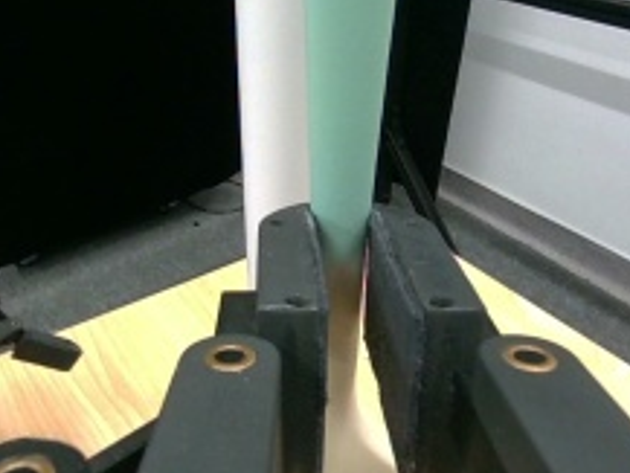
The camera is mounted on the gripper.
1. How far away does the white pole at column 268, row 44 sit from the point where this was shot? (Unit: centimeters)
approximately 12cm
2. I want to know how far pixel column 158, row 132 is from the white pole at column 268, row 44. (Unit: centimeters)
approximately 143cm
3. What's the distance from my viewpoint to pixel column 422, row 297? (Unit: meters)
approximately 0.08m
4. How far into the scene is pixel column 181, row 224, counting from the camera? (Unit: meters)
approximately 1.75m
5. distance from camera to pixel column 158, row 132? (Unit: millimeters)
approximately 1483mm
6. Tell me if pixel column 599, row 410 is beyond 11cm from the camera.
nope
